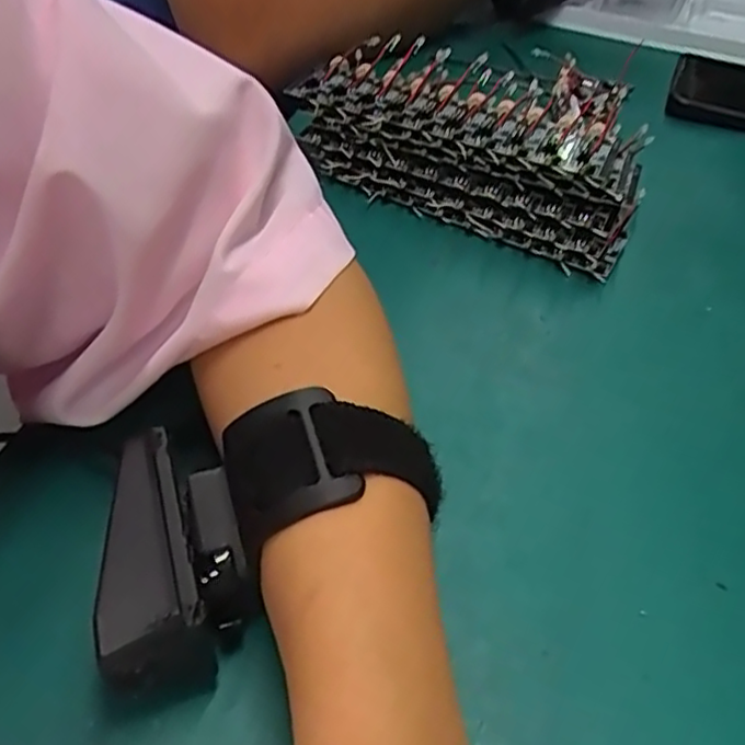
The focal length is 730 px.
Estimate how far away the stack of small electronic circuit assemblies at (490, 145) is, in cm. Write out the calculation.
Opposite edges: (285, 90), (631, 221)
Actual size ≈ 18.9 cm
Apparent size = √((631 − 285)² + (221 − 90)²) = 370 px
Depth = focal length × actual size / apparent size = 730 × 18.9 / 370 = 37.3 cm
